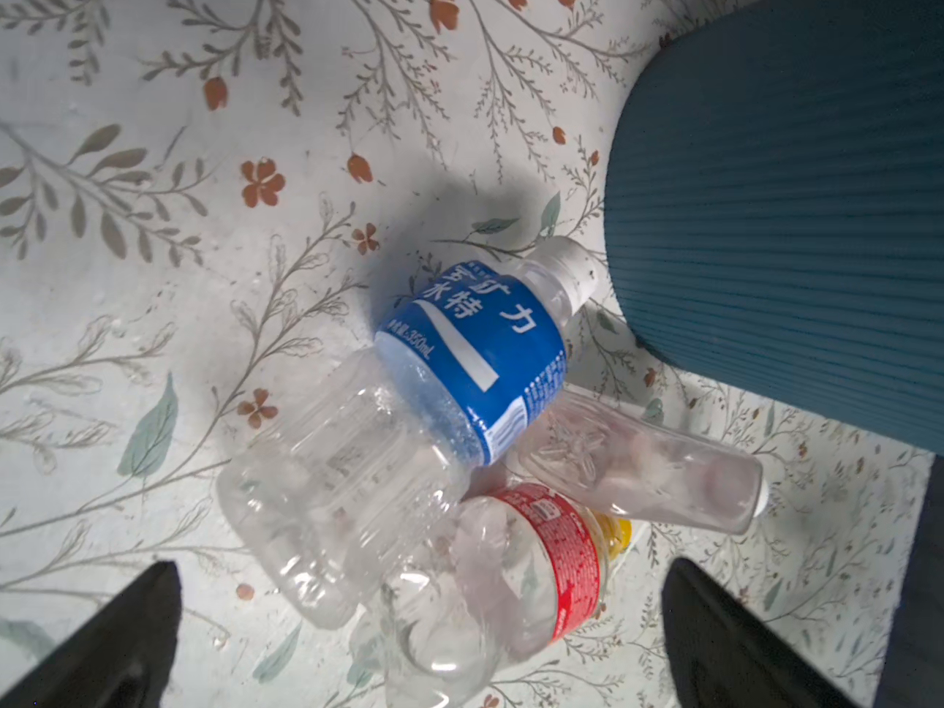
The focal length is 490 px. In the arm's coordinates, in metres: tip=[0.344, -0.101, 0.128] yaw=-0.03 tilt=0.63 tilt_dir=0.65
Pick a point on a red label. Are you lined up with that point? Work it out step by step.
Red label: at (561, 531)
Spot straight below the gripper: (268, 424)
Offset right in the picture: about 0.113 m
Offset up in the picture: about -0.049 m
Picture right, in the arm's axes = (cos(yaw), sin(yaw)) = (cos(-0.03), sin(-0.03)) = (1.000, -0.030)
Picture up, in the arm's axes = (-sin(yaw), cos(yaw)) = (0.030, 1.000)
Move = offset right * picture right + offset up * picture up = 0.113 * (1.000, -0.030) + (-0.049) * (0.030, 1.000) = (0.112, -0.052) m
New position = tip + move = (0.344, -0.101) + (0.112, -0.052) = (0.456, -0.153) m
Length of the move = sqrt(0.112^2 + (-0.052)^2) = 0.123 m
Lined up (within 0.02 m)? 0.123 >= 0.02, so no
